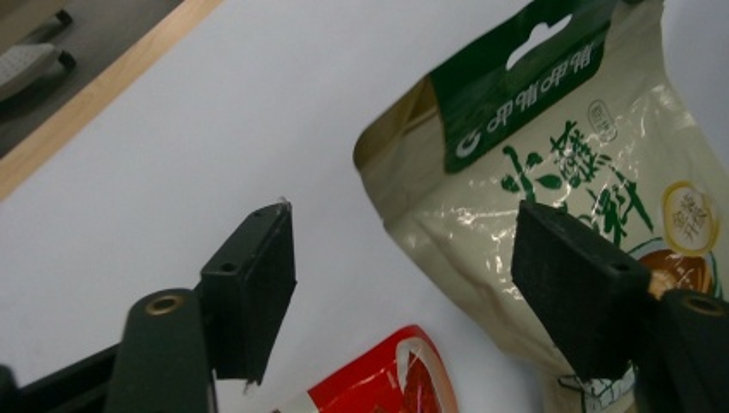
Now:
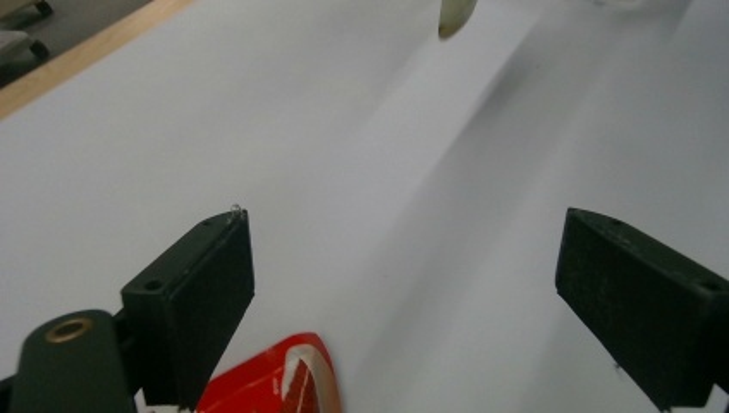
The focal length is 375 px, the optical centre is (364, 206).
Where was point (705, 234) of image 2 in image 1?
out of view
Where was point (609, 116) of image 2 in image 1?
[696, 70]
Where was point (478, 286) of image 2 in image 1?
hidden
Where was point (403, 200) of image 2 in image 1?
hidden
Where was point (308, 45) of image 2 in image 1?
[354, 29]
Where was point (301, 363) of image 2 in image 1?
[412, 357]
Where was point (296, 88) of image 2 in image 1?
[350, 76]
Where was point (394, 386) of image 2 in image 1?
[504, 371]
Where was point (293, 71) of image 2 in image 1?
[343, 58]
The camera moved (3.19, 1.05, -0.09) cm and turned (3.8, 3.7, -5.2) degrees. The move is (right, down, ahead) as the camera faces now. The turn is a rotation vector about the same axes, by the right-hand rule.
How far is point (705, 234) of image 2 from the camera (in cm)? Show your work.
In image 1: out of view, so can't triangulate
Depth ~ 19.5 cm
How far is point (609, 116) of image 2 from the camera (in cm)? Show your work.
In image 1: (696, 70)
Lens distortion: small
With the camera's turn undone = (696, 70) rotated by (-3.8, -3.7, 5.2) degrees = (659, 131)
Parallax in x = 659 - 609 = 50 px
Pixels from centre = 659 - 364 = 295 px
Depth = (focal length * move right - pixels from centre * move ahead) / parallax = (375 * 3.19 - 295 * (-0.09)) / 50 = (1196.25 - (-26.55)) / 50 = 1222.8 / 50 = 24.5 cm
